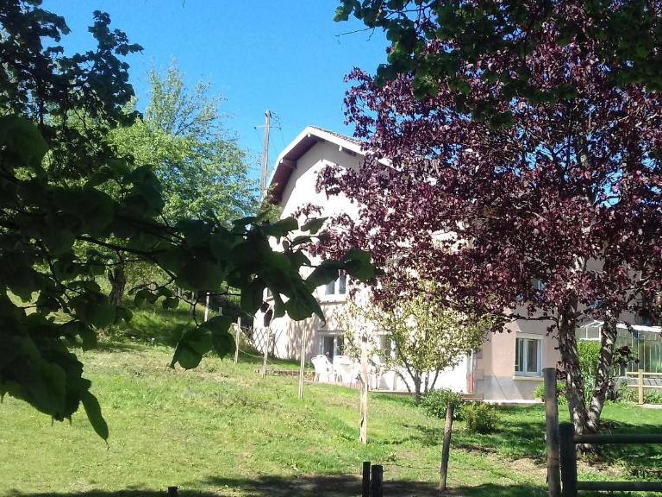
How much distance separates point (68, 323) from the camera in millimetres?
3004

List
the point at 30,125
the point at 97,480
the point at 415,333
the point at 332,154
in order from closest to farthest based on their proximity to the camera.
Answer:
1. the point at 30,125
2. the point at 97,480
3. the point at 415,333
4. the point at 332,154

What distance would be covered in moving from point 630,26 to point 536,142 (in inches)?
171

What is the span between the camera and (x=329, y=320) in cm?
2744

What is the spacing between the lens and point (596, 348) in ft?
87.6

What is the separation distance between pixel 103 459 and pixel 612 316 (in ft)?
25.0

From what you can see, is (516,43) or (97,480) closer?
(516,43)

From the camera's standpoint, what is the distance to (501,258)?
1027cm

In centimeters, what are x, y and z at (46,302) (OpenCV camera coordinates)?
(-124, 24, 327)

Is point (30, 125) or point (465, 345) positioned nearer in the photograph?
point (30, 125)

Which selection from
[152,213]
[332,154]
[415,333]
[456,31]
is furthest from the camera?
[332,154]

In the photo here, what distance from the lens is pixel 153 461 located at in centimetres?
1050

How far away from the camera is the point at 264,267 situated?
7.97ft

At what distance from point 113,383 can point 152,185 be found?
13012 mm

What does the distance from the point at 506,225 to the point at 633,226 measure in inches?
66.4

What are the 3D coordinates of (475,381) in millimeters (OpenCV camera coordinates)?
(4765, 4394, 24146)

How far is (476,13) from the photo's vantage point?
259 inches

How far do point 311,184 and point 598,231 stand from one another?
19967 millimetres

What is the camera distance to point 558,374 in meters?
11.5

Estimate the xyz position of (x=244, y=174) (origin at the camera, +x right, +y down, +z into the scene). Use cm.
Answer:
(-375, -319, 3211)

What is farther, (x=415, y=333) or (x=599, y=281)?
(x=415, y=333)

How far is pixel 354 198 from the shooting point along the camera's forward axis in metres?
12.0

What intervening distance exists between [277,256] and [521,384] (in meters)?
24.9
